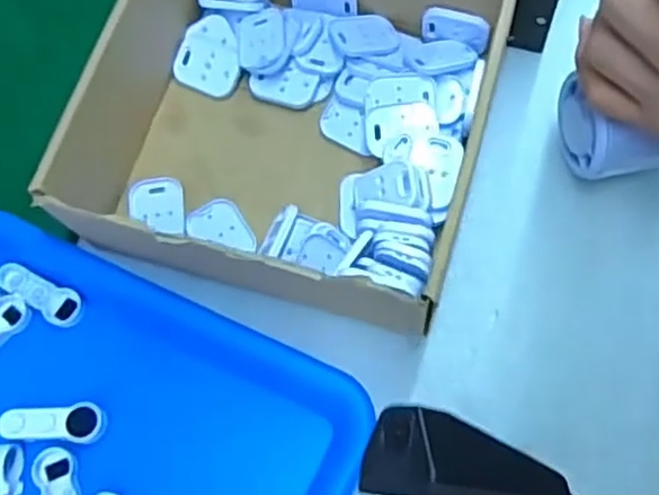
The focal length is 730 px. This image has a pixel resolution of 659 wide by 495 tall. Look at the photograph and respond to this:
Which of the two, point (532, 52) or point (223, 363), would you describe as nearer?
point (223, 363)

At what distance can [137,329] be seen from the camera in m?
0.393

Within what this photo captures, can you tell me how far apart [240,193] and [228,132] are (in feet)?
0.128

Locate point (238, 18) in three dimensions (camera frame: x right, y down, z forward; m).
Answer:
(-0.054, -0.137, 0.444)

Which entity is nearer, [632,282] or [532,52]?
[632,282]

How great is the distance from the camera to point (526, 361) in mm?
371

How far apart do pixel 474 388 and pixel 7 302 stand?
0.251 metres

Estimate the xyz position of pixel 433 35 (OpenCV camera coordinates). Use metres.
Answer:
(0.061, -0.125, 0.429)

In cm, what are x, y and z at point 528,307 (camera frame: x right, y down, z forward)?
(10.6, 3.2, 38.2)

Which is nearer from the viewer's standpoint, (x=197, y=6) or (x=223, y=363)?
(x=223, y=363)

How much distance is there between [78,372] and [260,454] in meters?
0.107

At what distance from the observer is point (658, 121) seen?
325 millimetres

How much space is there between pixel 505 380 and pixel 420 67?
0.585 feet

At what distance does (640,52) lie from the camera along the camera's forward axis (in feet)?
1.000

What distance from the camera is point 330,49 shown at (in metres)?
0.427

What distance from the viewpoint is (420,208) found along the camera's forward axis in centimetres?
36.9

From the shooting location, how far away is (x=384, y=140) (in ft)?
1.312

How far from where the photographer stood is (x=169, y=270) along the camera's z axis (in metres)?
0.406

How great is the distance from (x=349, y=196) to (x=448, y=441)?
20.4cm

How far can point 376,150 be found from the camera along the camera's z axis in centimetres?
39.9

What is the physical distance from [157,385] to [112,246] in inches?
3.17
